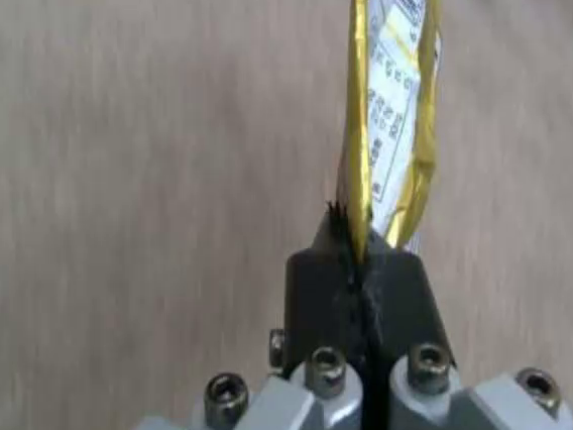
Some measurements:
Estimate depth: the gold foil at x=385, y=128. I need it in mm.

About 141mm from the camera.

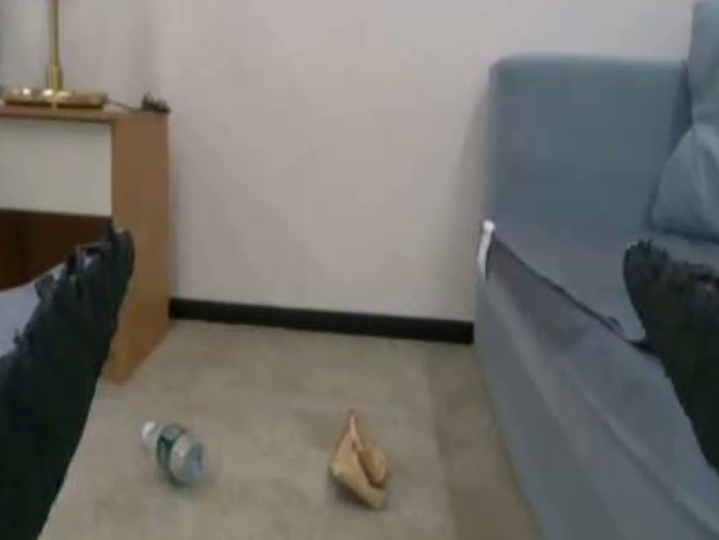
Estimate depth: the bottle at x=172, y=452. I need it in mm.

About 941mm from the camera.

